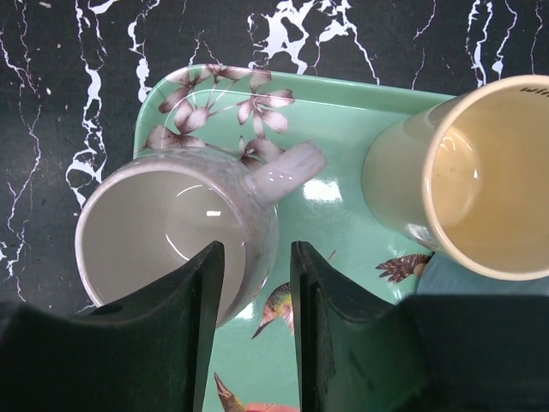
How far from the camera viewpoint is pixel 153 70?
0.725 ft

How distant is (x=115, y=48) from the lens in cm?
21.9

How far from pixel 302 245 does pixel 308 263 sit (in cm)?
2.5

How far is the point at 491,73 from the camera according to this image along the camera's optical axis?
0.725 feet

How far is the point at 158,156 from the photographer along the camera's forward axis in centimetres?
14.4

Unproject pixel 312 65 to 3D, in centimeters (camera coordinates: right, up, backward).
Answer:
(2.5, 9.4, -22.0)

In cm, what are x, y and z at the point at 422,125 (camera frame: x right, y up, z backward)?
(6.6, 3.7, -15.0)

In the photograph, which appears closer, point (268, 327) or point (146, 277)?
point (146, 277)

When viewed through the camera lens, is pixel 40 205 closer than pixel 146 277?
No

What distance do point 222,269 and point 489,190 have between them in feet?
0.560

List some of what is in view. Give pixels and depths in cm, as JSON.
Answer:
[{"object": "pale cream cup", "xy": [405, 172], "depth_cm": 15.0}, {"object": "yellow cup", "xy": [480, 179], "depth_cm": 21.4}]

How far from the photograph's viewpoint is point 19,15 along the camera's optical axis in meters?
0.217

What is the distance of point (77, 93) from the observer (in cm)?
22.3

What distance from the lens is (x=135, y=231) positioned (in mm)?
175

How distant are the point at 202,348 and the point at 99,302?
0.069 metres

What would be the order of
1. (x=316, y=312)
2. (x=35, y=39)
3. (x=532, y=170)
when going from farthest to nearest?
(x=35, y=39), (x=532, y=170), (x=316, y=312)

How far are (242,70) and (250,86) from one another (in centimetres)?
1.3

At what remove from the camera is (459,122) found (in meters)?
0.202
